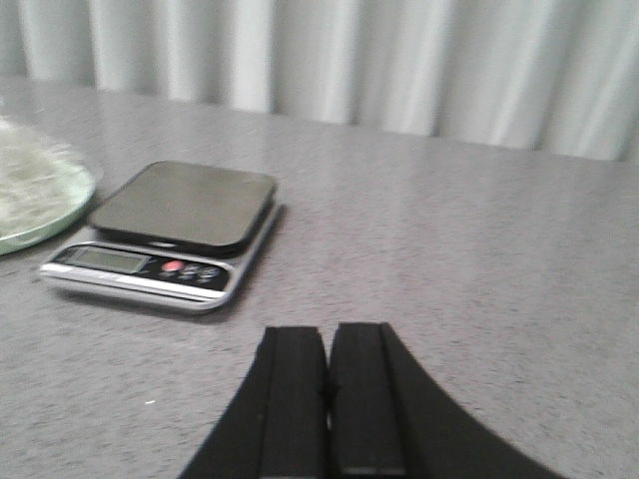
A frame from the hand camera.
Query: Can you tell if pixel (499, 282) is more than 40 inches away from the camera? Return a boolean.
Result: false
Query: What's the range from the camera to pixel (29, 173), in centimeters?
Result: Around 44.2 centimeters.
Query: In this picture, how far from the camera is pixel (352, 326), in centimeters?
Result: Roughly 10.9 centimeters from the viewpoint.
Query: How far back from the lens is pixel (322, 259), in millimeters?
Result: Looks like 454 millimeters.
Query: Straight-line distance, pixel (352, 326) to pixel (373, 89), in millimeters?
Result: It comes to 723 millimeters.
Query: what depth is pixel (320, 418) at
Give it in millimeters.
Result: 80 millimeters, roughly.
